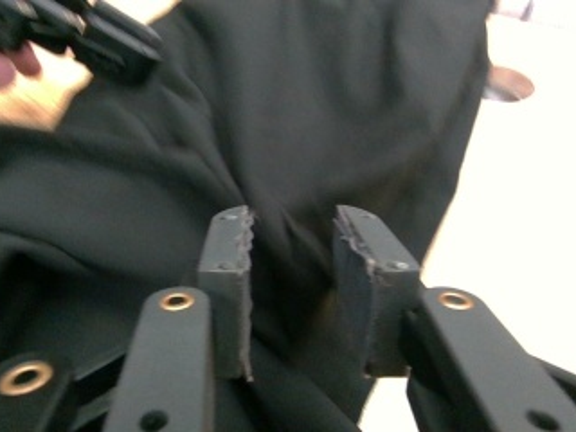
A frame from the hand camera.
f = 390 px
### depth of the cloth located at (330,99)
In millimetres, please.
Approximately 203 millimetres.

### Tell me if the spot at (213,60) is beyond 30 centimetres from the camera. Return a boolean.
False

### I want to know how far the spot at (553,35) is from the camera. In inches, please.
Approximately 12.0 inches.

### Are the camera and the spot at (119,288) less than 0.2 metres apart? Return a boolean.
True

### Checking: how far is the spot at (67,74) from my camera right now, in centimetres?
Approximately 27.5 centimetres.

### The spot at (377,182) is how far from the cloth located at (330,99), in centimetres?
Approximately 5.3 centimetres.

